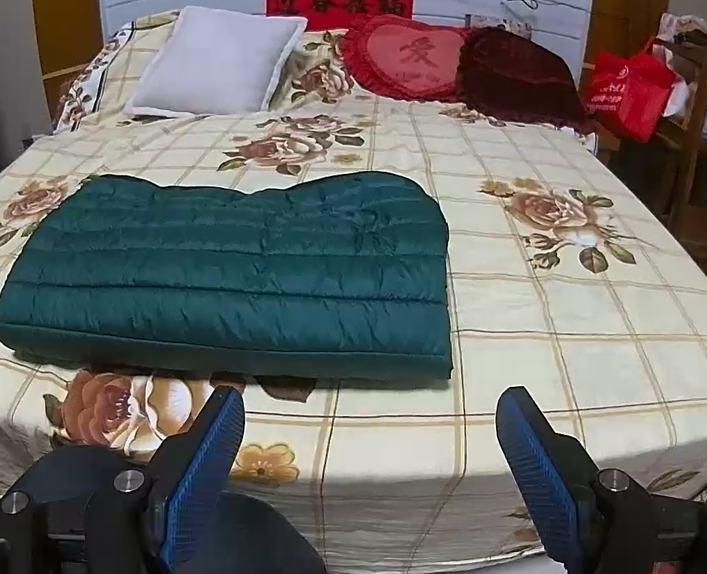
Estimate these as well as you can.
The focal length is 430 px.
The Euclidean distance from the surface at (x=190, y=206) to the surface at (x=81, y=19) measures 137.8 centimetres.
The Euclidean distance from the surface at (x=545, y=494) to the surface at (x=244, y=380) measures 32.9 centimetres.
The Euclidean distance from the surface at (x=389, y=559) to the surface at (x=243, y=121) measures 91.4 centimetres.
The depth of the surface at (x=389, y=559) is 45.3 centimetres.
